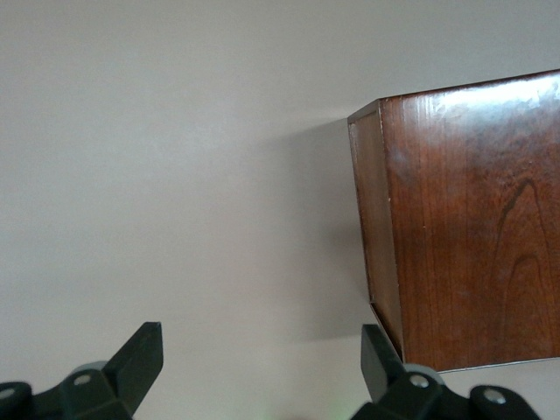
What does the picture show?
It shows a shiny brown wooden box-like object against a pale wall, with a black gripper's two fingers in the foreground.
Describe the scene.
A glossy, reddish-brown wooden piece with a boxy shape, possibly a cabinet, is set against a plain pale wall on the right side of the view. Two black gripper fingers with visible screws reach in from the bottom edge. A soft shadow falls on the wall to the left of the wooden piece.
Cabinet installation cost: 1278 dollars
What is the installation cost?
1278 dollars
Which is at a greater distance from the camera, the box located at <472, 219> or the spot at <367, 289>?
Farther: the spot at <367, 289>
The spot at <464, 47> and the spot at <518, 173>: which is further from the camera?
The spot at <464, 47> lies farther out.
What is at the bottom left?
A black gripper finger
